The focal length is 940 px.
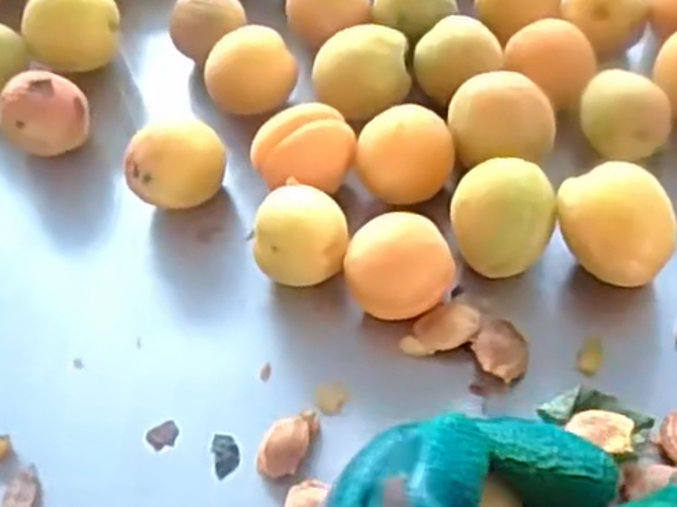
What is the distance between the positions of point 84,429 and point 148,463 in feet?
0.103

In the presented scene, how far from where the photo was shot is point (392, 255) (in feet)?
1.228

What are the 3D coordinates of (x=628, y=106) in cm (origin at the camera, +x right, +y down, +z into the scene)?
(12.7, -6.4, 40.6)

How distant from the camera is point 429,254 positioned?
376 mm

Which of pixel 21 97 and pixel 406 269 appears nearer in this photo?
pixel 406 269

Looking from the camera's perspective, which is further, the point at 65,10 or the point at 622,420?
the point at 65,10

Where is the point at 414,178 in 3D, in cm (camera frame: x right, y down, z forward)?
(3.3, -3.2, 40.7)

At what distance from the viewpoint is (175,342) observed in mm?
402

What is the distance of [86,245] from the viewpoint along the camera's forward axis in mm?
450

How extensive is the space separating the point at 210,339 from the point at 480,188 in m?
0.130

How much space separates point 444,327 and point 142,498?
134 mm

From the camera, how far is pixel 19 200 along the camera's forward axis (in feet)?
1.560

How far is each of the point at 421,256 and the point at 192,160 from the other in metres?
0.115

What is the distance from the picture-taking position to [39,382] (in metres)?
0.393

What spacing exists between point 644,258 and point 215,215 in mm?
190

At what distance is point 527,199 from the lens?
375 mm

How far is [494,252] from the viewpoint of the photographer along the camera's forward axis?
38.2 centimetres

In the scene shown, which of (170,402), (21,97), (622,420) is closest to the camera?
(622,420)

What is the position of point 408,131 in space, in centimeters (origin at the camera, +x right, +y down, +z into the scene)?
(3.0, -5.2, 40.4)

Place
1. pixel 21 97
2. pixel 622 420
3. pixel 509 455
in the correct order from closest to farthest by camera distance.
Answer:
pixel 509 455 → pixel 622 420 → pixel 21 97

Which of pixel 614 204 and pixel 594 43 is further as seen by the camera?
pixel 594 43

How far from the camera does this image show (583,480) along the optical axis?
8.77 inches

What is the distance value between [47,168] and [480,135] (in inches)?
8.44
